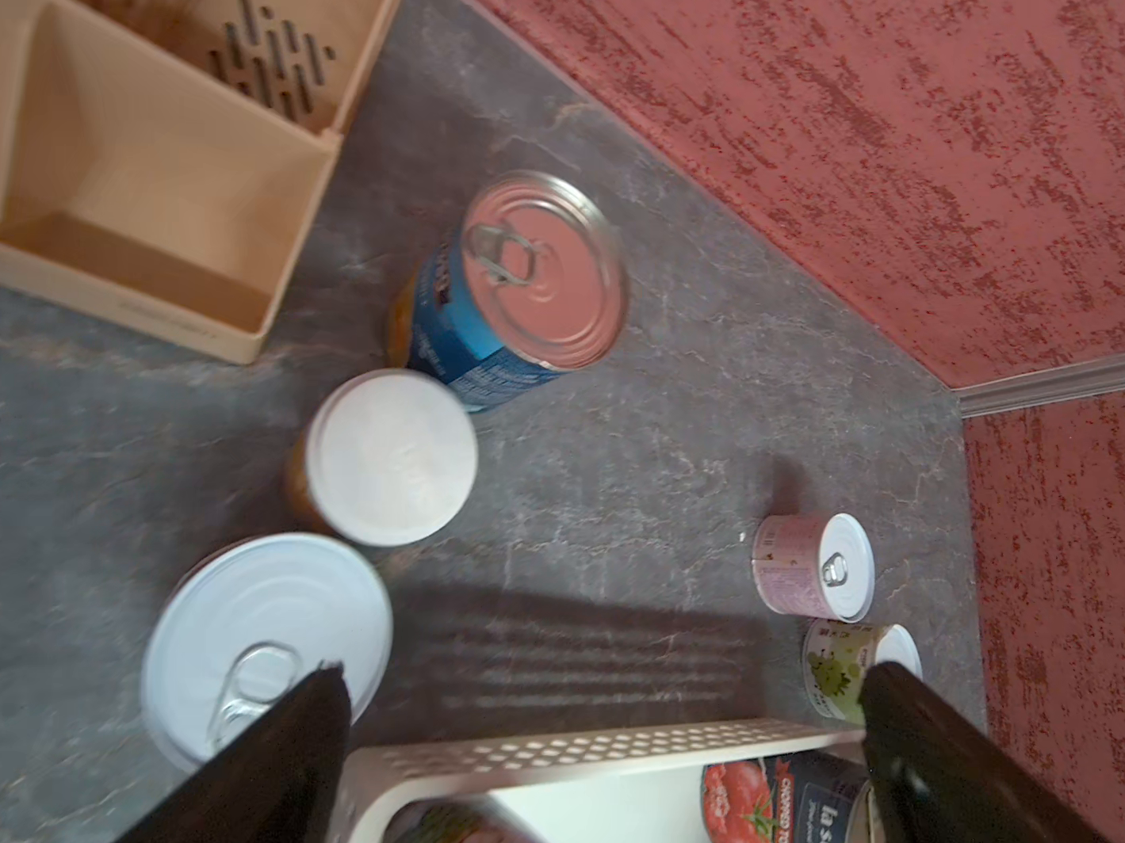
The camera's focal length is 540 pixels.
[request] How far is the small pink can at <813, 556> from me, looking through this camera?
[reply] 39.7 centimeters.
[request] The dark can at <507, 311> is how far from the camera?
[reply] 21.9 centimeters.
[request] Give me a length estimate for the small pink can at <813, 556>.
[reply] 9.8 centimeters.
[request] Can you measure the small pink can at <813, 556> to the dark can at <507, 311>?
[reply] 30.2 centimeters.
